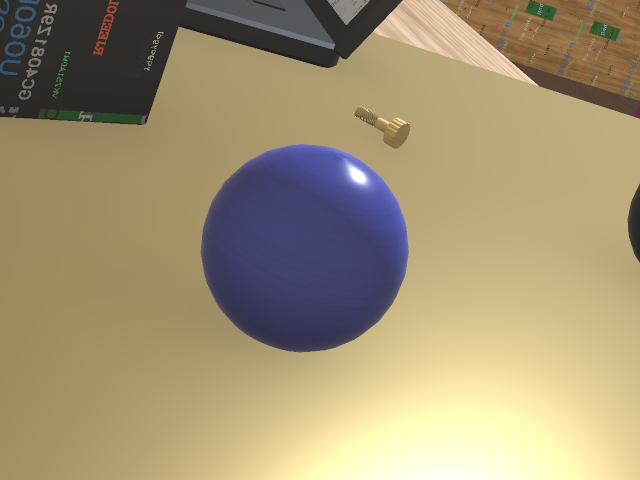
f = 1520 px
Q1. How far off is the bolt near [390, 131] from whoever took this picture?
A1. 62.4 cm

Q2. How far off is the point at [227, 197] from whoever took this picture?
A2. 40.1 cm

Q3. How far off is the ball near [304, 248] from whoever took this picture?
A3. 38.7 cm

